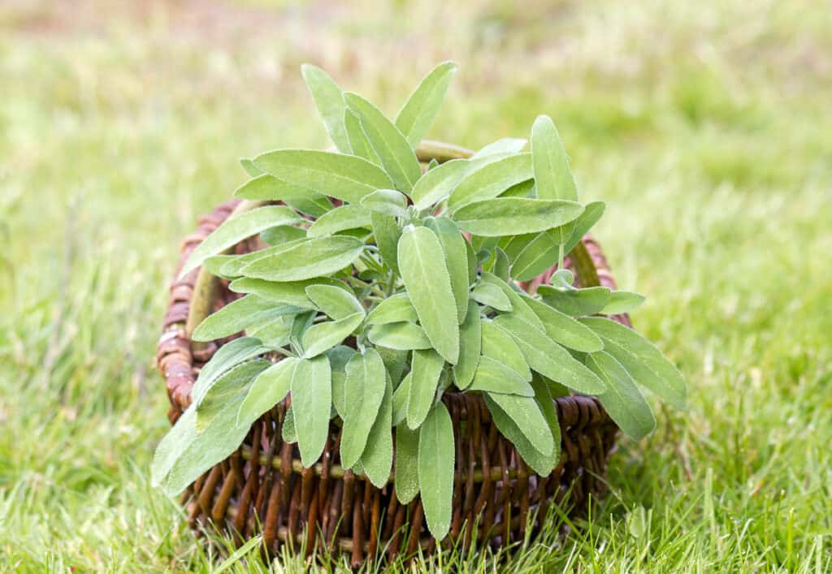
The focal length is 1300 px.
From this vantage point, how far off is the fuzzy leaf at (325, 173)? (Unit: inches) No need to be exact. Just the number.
27
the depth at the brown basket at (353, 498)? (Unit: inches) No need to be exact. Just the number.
27
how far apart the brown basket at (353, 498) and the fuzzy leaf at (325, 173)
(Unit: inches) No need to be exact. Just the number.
7
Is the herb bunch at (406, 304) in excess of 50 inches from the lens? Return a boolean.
False
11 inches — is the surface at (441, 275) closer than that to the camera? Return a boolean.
False
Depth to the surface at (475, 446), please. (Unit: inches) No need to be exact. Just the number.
27
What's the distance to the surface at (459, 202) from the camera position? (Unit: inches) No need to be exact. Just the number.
28
